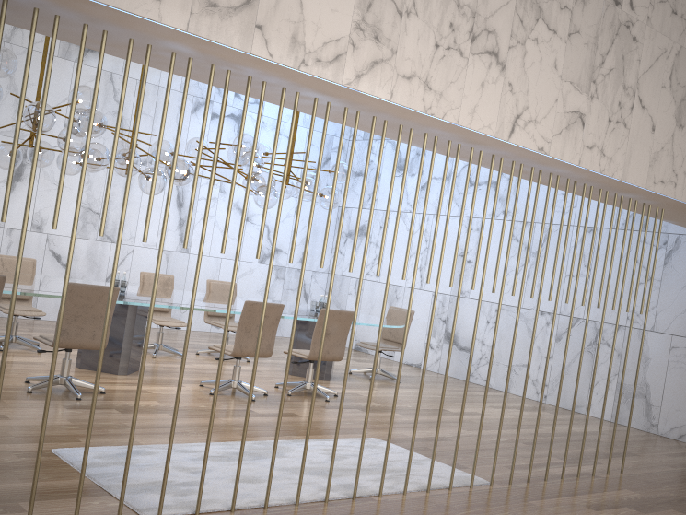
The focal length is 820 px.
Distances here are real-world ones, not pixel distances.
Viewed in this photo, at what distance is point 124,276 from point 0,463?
13.0ft

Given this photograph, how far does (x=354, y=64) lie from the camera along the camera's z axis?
4601mm

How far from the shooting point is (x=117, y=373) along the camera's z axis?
8.37 m

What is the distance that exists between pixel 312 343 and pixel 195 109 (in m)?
5.74

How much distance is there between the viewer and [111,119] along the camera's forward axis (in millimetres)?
12084

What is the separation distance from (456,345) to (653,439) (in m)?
3.60

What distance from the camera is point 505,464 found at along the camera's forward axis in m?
7.12

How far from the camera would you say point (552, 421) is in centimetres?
994

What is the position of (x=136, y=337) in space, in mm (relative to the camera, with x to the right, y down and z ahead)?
(-2181, 847, 8569)

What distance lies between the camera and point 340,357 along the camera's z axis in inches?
356

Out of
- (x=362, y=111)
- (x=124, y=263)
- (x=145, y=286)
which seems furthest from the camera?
(x=124, y=263)

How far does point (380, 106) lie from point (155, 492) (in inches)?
105

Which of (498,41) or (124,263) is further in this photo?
(124,263)

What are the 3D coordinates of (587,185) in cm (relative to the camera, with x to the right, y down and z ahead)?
(211, -62, 715)

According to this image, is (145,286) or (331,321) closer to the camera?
(331,321)

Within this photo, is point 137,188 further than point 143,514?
Yes

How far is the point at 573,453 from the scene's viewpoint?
8.12 m

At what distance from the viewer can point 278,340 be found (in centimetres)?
1399

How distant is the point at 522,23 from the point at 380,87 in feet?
4.58

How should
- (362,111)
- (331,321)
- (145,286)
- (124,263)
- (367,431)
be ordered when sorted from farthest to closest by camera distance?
(124,263), (145,286), (331,321), (367,431), (362,111)

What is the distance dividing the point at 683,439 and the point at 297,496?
666cm

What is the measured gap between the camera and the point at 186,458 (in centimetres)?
559

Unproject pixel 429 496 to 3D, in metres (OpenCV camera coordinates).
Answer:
(0.60, 1.67, 5.72)
